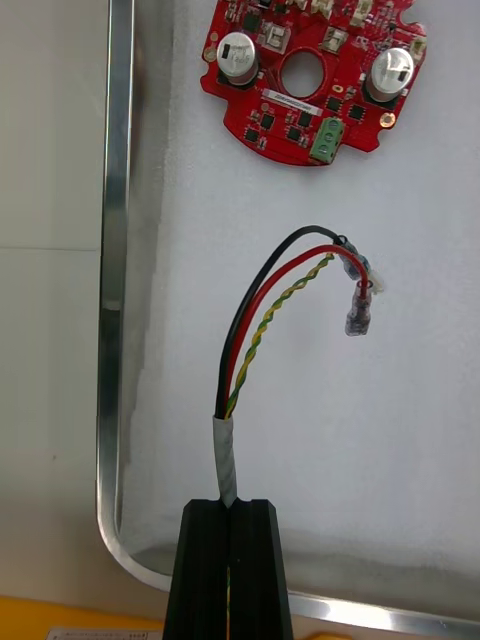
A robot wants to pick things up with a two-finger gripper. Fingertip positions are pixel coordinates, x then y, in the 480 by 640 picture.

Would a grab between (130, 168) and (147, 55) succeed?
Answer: No

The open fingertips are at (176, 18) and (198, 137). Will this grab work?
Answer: No

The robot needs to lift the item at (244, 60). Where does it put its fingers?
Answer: [[203, 88], [279, 39]]

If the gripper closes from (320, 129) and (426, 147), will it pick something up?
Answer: No

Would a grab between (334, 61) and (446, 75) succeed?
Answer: Yes

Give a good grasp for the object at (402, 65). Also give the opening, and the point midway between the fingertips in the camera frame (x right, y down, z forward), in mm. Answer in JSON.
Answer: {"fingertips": [[348, 54], [421, 107]], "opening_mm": 38, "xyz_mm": [64, -100, 164]}

